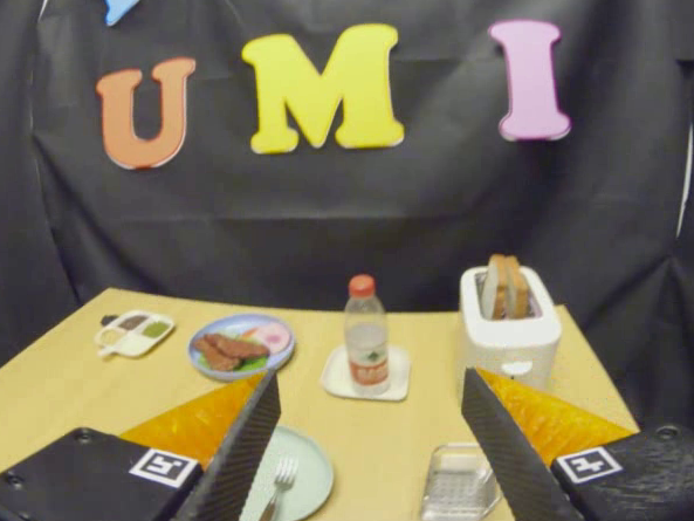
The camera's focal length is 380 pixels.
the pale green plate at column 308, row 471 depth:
39.0 centimeters
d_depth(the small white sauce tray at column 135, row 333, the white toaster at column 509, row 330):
27.5 centimeters
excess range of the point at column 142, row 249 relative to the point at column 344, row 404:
41.2 centimeters
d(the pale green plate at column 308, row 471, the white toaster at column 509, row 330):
31.2 centimeters
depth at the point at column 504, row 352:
39.9 centimeters
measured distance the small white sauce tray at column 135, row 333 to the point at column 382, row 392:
51.2 centimeters
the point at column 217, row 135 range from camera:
79.0 centimeters
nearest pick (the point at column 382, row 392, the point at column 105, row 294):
The point at column 382, row 392
